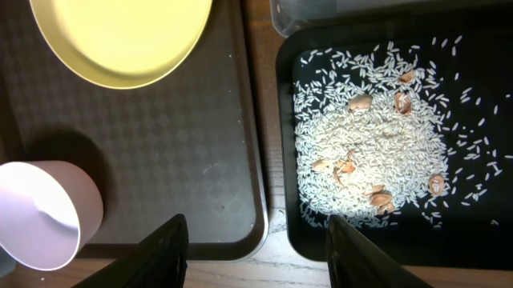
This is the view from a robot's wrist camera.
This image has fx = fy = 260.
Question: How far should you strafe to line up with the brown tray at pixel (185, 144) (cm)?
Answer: Measured left/right from the fingertips, the brown tray at pixel (185, 144) sits 7.0cm to the left.

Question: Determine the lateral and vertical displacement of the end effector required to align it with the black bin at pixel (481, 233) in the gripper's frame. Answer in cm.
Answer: The alignment correction needed for the black bin at pixel (481, 233) in the tool frame is 19.6cm to the right and 9.3cm down.

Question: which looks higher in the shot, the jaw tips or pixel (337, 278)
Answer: The jaw tips are higher in the shot.

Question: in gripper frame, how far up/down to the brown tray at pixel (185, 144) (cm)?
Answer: In gripper coordinates, the vertical correction needed to align with the brown tray at pixel (185, 144) is 3.9cm down.

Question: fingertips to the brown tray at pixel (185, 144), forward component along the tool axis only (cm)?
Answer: Counting only the direction the gripper points, the brown tray at pixel (185, 144) is ahead of the jaw tips by 16.6cm.

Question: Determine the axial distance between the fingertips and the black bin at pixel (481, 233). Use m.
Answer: Depth-wise, along the approach, the black bin at pixel (481, 233) lies in front of the fingers by 0.100m.

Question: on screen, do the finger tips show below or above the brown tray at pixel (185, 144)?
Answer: The finger tips appear below the brown tray at pixel (185, 144) in the photo.

